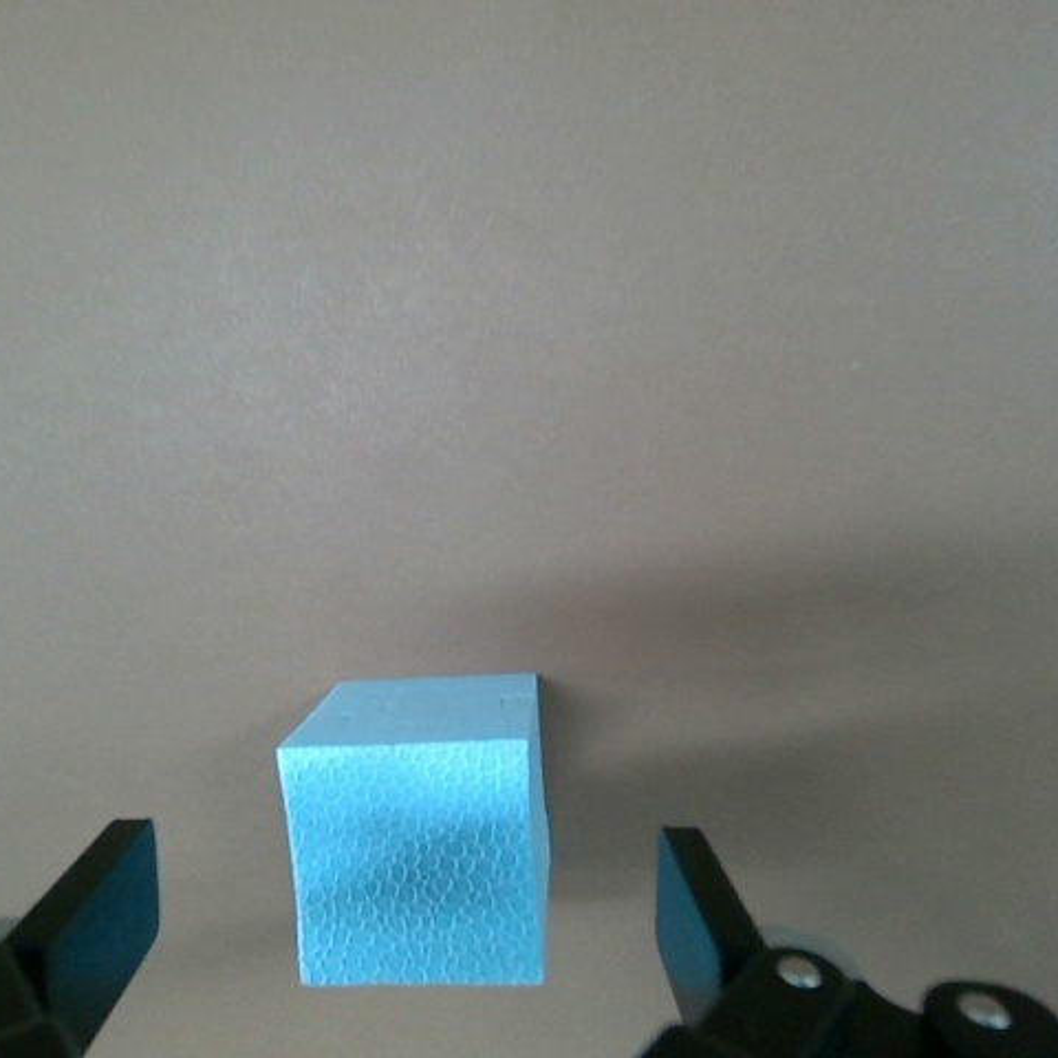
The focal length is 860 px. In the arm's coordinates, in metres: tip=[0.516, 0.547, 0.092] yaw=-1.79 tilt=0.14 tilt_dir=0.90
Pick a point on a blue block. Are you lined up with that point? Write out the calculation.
Blue block: at (422, 858)
Where the gripper would land: (438, 787)
Offset right in the picture ≈ -0.004 m
Offset up in the picture ≈ -0.016 m
Picture right, in the arm's axes = (cos(yaw), sin(yaw)) = (cos(-1.79), sin(-1.79)) = (-0.217, -0.976)
Picture up, in the arm's axes = (-sin(yaw), cos(yaw)) = (0.976, -0.217)
Move = offset right × picture right + offset up × picture up = -0.004 × (-0.217, -0.976) + (-0.016) × (0.976, -0.217) = (-0.015, 0.007) m
Target = tip + move = (0.516, 0.547) + (-0.015, 0.007) = (0.501, 0.554) m
Length of the move = √((-0.015)² + 0.007²) = 0.017 m
Lined up (within 0.02 m)? 0.017 < 0.02, so yes
